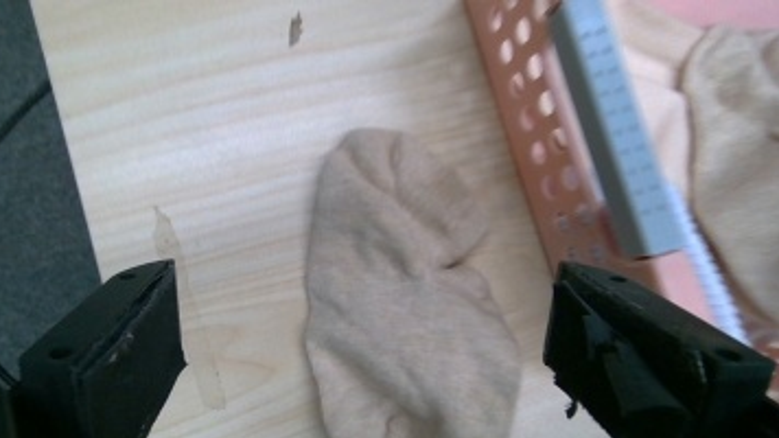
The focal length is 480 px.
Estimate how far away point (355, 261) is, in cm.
20.8
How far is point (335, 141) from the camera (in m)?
0.215
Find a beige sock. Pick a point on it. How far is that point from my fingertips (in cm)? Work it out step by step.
Where the fingertips would meet: at (364, 294), depth ≈ 11.4 cm
Beige sock: at (410, 342), depth ≈ 18.9 cm
Ahead = object depth - fingertip depth = 18.9 - 11.4 = 7.5 cm
Right of the fingertips ≈ 2.5 cm
Down from the fingertips ≈ 2.4 cm
Distance = √(ahead² + right² + down²) = √(7.5² + 2.5² + 2.4²) = 8.3 cm
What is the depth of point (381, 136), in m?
0.214
